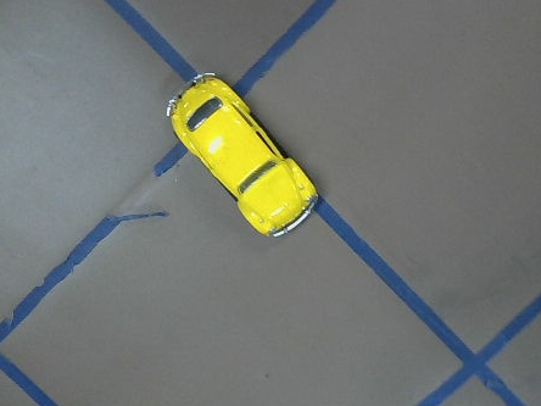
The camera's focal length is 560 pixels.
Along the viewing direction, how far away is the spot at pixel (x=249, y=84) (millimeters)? 342 millimeters
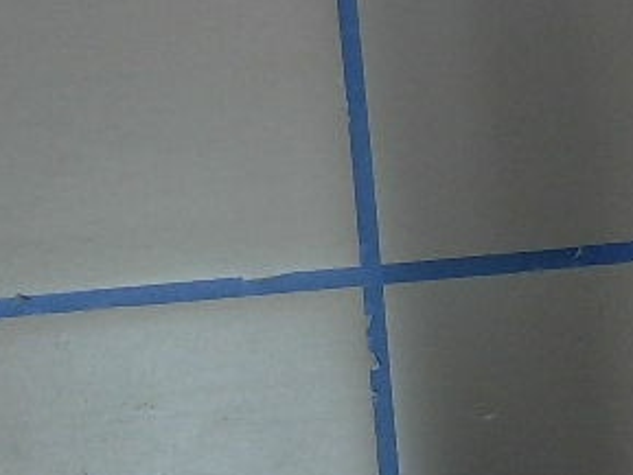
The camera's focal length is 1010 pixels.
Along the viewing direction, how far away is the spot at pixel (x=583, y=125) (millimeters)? 495 millimeters
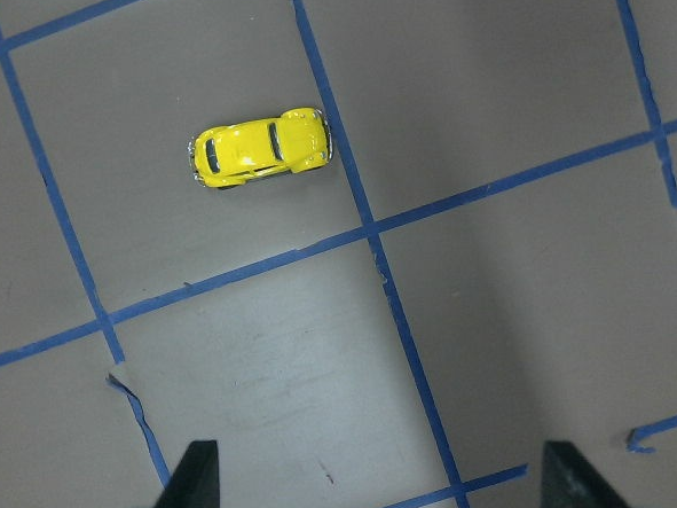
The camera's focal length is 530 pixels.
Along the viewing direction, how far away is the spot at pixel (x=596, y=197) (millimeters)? 421 millimeters
